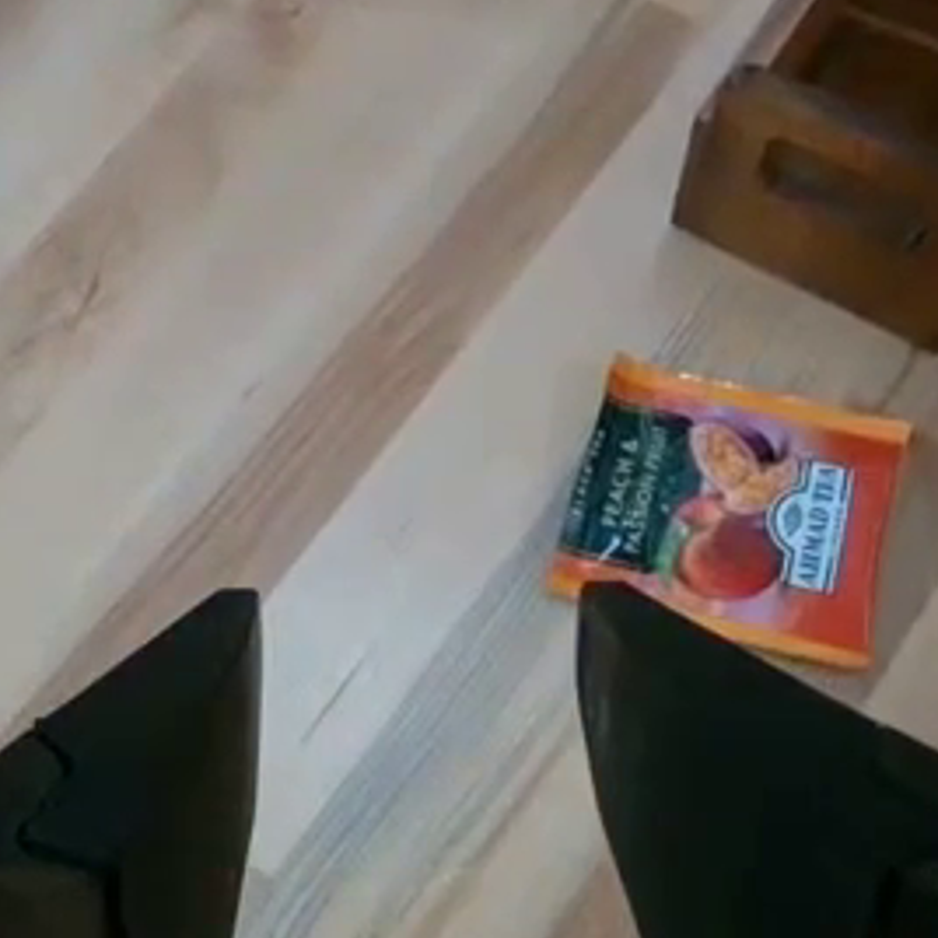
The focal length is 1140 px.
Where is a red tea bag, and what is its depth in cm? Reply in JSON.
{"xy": [736, 509], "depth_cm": 27.7}
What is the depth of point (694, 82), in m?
0.331
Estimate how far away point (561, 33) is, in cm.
34.4
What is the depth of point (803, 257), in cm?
28.9
